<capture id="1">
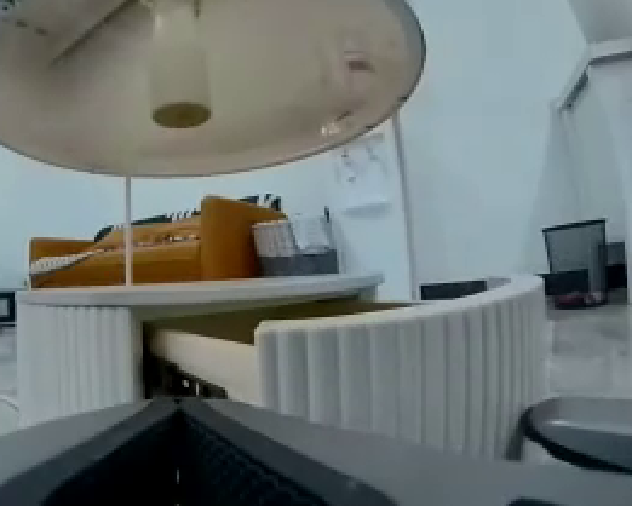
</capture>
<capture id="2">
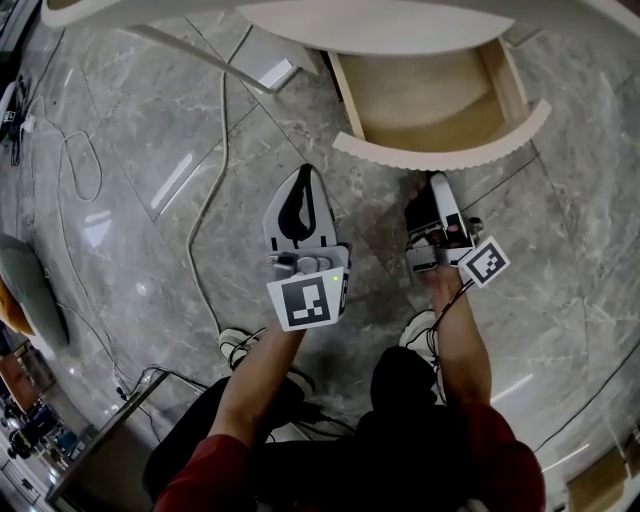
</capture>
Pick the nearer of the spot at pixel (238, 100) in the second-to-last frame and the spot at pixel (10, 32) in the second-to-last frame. spot at pixel (10, 32) in the second-to-last frame
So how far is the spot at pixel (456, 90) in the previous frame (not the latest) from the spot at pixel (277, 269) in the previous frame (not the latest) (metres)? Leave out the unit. 1.21
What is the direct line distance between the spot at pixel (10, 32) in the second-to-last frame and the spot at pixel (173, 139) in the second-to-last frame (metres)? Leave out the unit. 0.31
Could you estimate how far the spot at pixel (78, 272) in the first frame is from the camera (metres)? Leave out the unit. 1.75
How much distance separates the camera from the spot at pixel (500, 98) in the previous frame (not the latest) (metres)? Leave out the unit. 1.66
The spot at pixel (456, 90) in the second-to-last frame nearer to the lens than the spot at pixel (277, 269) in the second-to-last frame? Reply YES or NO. NO
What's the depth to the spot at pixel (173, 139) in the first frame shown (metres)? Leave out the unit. 0.50
